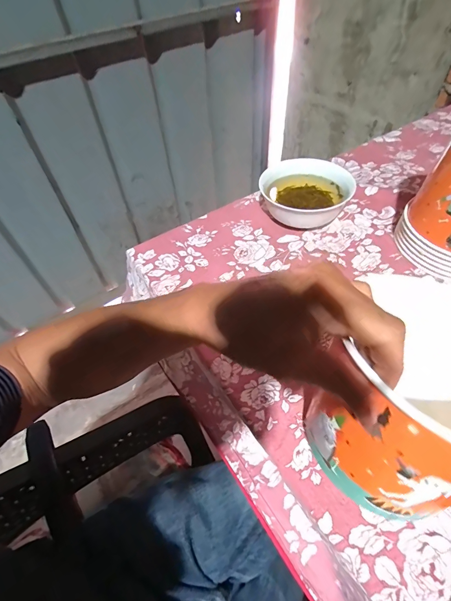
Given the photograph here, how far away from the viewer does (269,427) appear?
13.05 inches

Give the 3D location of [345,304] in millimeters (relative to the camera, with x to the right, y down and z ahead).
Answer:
(65, 2, 170)

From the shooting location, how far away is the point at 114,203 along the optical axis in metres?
1.512

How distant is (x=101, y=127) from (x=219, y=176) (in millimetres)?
512

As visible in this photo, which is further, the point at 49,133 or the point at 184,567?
the point at 49,133

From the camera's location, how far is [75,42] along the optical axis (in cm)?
78.9

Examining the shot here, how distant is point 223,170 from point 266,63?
41.5cm

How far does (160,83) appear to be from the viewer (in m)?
1.019

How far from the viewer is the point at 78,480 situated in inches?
18.91

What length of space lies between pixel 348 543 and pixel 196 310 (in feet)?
0.791

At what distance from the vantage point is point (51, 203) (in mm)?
1379

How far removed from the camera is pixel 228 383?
1.193ft

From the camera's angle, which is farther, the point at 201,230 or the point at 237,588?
the point at 201,230

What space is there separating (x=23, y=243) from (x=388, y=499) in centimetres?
171.1

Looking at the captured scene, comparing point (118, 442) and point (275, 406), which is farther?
point (118, 442)

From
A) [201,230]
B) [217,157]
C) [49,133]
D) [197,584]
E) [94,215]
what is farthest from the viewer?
[94,215]

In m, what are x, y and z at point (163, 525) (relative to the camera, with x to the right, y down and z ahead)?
(-0.077, 0.277, 0.386)

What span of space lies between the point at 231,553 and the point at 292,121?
1300 mm

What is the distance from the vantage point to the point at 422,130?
0.706 meters

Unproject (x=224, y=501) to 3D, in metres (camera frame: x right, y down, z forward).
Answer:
(-0.001, 0.259, 0.404)

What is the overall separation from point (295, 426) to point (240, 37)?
1.218 m

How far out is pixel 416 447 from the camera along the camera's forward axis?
18.4 cm

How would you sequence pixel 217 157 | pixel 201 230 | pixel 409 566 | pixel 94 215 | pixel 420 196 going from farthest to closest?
pixel 94 215 > pixel 217 157 > pixel 201 230 > pixel 420 196 > pixel 409 566
